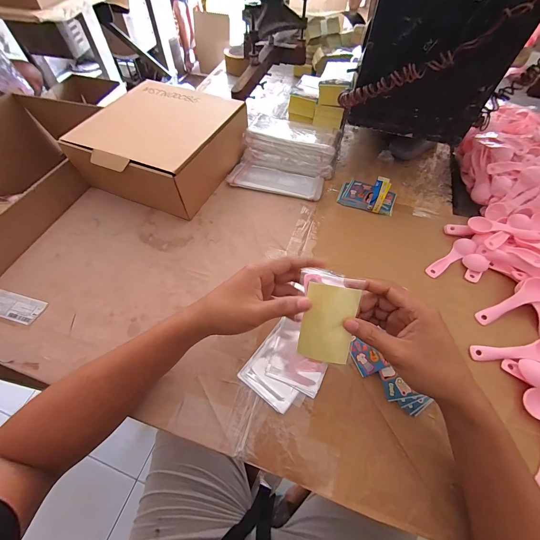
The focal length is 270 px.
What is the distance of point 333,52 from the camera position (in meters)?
0.793

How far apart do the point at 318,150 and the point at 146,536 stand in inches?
28.97

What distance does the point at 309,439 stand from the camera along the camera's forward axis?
33.7 centimetres

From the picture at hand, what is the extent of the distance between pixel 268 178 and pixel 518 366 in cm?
53.6

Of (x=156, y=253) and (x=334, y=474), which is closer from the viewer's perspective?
(x=334, y=474)

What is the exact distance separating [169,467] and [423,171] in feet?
2.583

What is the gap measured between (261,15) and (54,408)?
81.0 cm

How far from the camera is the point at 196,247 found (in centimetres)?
48.2

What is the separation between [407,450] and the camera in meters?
0.329

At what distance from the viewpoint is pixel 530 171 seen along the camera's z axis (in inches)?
18.71

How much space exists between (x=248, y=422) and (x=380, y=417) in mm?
167

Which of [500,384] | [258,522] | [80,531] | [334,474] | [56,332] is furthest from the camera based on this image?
[80,531]

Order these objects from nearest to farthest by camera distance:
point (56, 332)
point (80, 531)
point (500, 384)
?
point (500, 384) → point (56, 332) → point (80, 531)

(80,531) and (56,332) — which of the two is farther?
(80,531)

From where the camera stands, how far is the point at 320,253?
48.5 cm

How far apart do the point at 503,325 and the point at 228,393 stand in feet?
1.332

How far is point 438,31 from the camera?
37.0 cm

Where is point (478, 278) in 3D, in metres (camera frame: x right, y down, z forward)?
(0.337, 0.014, 0.438)

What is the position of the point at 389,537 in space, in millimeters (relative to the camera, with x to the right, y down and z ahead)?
(194, 433, 439)

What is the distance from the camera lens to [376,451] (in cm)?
32.7

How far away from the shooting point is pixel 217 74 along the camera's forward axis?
888 millimetres

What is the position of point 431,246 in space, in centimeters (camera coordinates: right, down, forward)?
(28.7, -4.2, 48.2)
